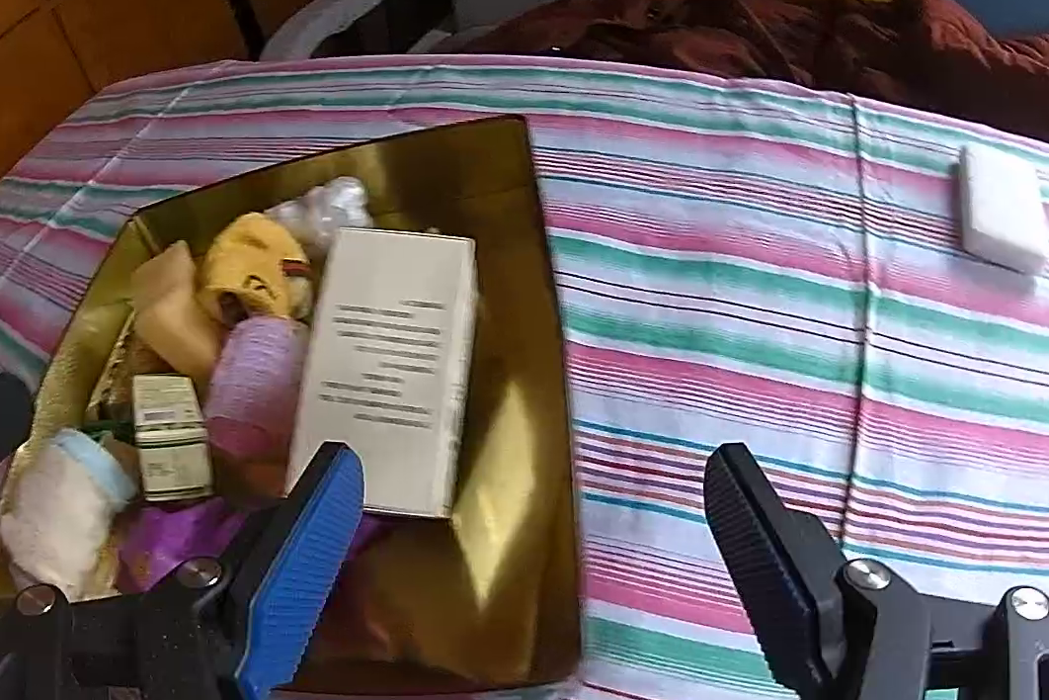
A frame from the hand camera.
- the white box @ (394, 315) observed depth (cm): 20.2
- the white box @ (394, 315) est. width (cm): 5.5
